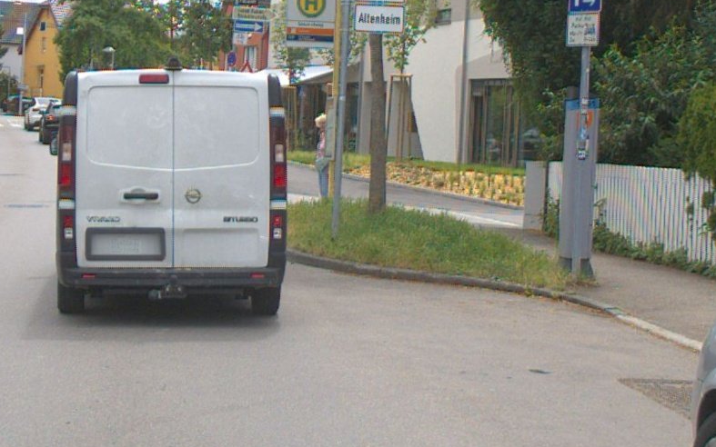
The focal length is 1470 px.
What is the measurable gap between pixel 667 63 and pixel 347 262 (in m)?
5.93

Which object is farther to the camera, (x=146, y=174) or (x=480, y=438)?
(x=146, y=174)

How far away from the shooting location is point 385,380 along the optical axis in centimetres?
919

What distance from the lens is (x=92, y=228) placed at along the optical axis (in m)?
11.0

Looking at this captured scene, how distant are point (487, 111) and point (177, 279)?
36268 millimetres

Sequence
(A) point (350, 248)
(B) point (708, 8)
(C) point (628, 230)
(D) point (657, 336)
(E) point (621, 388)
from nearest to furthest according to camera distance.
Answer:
1. (E) point (621, 388)
2. (D) point (657, 336)
3. (A) point (350, 248)
4. (C) point (628, 230)
5. (B) point (708, 8)

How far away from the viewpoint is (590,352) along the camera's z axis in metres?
10.8

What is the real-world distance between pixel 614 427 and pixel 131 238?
430 cm

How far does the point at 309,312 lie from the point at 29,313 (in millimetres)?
2354

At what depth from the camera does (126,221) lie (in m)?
11.0

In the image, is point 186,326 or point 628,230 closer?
point 186,326

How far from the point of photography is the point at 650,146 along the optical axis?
63.9 feet

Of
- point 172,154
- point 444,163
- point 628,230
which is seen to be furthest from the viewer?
point 444,163

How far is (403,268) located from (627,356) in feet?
16.6

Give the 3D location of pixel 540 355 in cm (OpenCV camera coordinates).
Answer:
(127, 87, 1050)

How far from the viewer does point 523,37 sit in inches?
947

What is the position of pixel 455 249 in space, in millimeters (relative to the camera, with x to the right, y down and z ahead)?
(1035, 256, 16001)

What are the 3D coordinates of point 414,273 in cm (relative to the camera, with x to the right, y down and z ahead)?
(57, 49, 1539)

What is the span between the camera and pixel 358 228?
1694cm

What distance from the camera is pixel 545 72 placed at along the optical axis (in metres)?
23.1

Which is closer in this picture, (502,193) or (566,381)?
(566,381)

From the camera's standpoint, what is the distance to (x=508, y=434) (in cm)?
776

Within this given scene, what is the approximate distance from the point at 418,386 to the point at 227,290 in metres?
2.54
